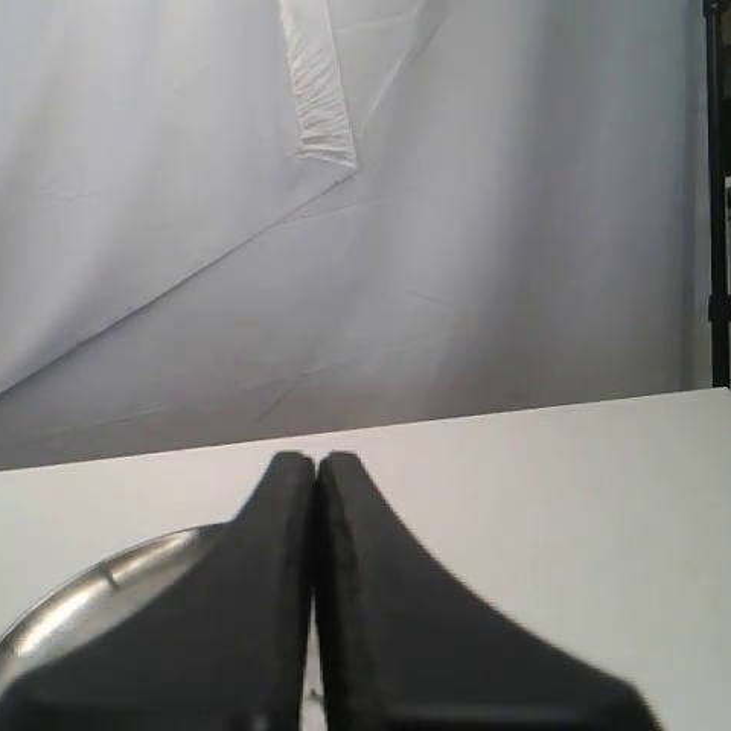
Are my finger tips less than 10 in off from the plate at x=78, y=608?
No.
